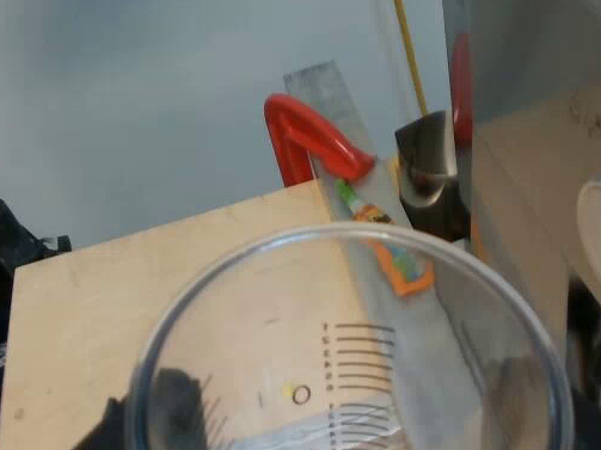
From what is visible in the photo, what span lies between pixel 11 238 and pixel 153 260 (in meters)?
0.308

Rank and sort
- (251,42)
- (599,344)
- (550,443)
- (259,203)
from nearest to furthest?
(550,443) → (599,344) → (259,203) → (251,42)

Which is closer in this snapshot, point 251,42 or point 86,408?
point 86,408

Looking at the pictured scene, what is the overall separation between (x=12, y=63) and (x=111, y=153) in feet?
0.677

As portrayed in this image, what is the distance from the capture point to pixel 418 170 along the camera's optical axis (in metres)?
0.514

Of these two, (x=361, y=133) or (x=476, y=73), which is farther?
(x=361, y=133)

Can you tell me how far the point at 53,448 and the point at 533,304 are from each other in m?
0.354

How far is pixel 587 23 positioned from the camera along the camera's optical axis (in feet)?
0.650

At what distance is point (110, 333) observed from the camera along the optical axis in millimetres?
571

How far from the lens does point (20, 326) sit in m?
0.597

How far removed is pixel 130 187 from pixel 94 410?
78.8 cm

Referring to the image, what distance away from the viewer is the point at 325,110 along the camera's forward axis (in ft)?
2.054

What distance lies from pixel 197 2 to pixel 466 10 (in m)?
0.825

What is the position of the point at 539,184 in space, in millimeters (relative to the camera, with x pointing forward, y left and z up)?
(269, -89, 15)

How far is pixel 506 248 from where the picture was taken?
338 millimetres

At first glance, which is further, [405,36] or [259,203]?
[405,36]

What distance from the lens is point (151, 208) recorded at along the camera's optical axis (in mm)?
1312

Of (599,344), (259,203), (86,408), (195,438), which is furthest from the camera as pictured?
(259,203)

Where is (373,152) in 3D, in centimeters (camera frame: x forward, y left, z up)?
(57.5, -5.8, 5.8)

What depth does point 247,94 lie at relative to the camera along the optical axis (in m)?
1.174

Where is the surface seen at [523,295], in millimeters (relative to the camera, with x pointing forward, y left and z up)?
(333, -104, -33)

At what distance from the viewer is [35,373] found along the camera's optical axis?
55.8cm

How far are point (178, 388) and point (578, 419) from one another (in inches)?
2.18
